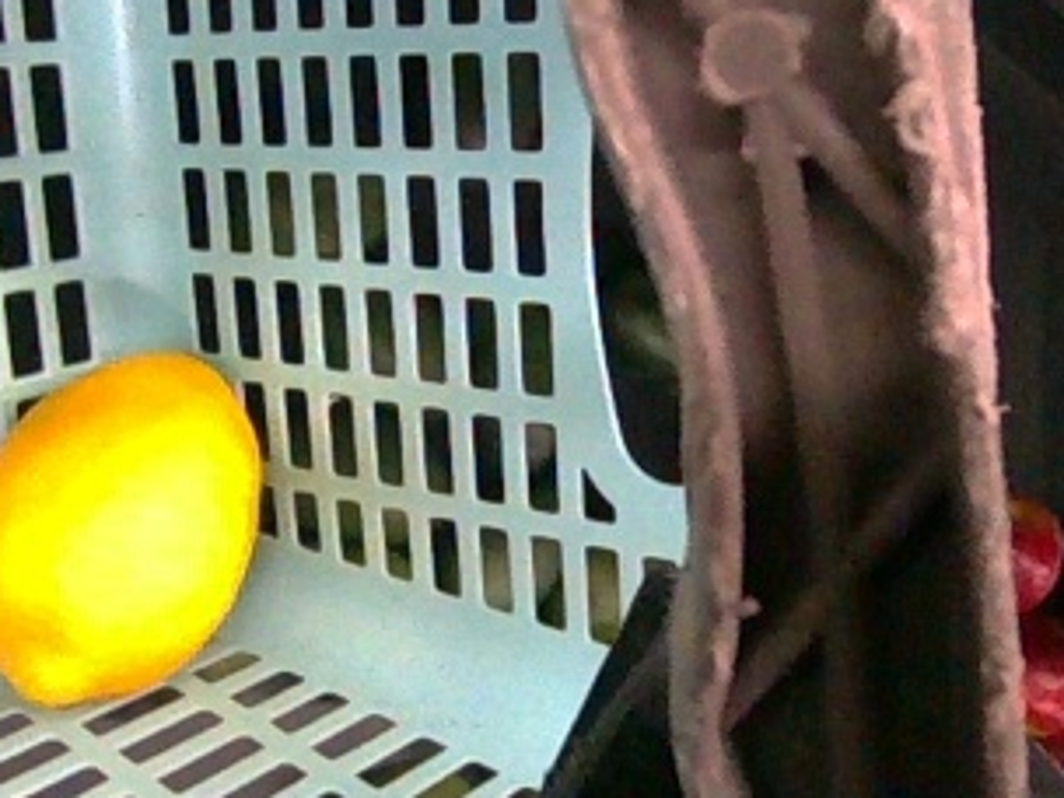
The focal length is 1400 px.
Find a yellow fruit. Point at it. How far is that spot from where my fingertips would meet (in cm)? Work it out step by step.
Where the fingertips would meet: pixel (766, 565), depth ≈ 10.2 cm
Yellow fruit: pixel (110, 537), depth ≈ 30.0 cm
Forward = object depth - fingertip depth = 30.0 - 10.2 = 19.8 cm
Right of the fingertips ≈ -12.1 cm
Down from the fingertips ≈ 3.0 cm
Total distance = √(forward² + right² + down²) = √(19.8² + (-12.1)² + 3.0²) = 23.4 cm
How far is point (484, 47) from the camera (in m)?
0.280
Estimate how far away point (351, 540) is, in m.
0.334
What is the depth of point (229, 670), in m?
0.336
